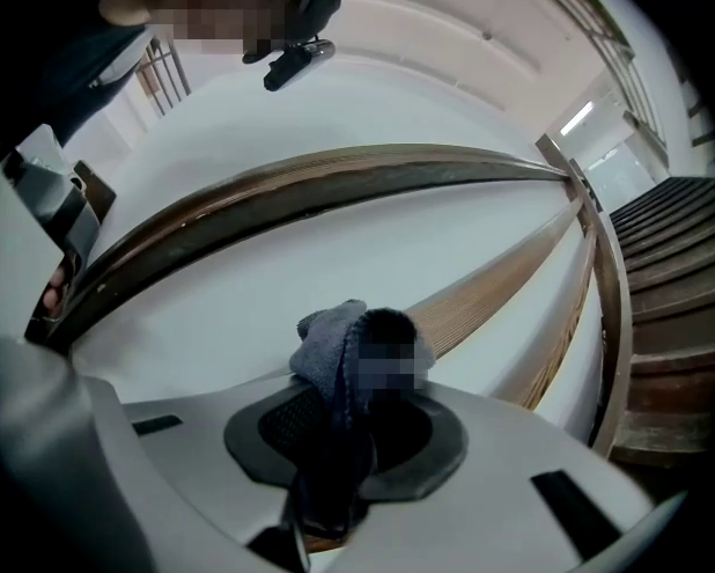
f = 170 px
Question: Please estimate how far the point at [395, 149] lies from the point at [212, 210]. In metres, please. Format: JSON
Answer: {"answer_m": 0.217}

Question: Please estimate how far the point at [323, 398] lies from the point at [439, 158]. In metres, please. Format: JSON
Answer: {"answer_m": 0.303}

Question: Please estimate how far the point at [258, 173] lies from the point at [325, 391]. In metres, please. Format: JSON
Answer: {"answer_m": 0.194}

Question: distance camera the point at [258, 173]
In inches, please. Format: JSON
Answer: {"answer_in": 5.5}

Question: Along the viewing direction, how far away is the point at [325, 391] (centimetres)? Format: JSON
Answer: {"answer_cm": 8.3}

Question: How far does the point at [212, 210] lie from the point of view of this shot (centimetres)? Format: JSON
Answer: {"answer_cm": 12.4}

